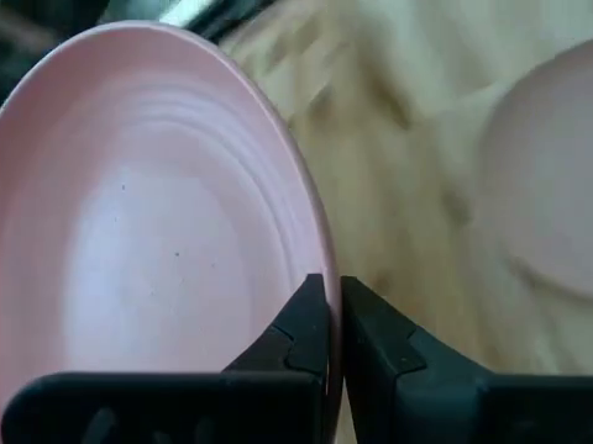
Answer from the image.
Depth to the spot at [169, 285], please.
15.4 centimeters
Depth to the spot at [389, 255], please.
34.4 centimeters
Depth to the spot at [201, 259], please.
14.7 centimeters
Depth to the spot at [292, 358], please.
6.2 centimeters
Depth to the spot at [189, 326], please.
14.8 centimeters
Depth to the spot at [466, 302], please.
29.7 centimeters
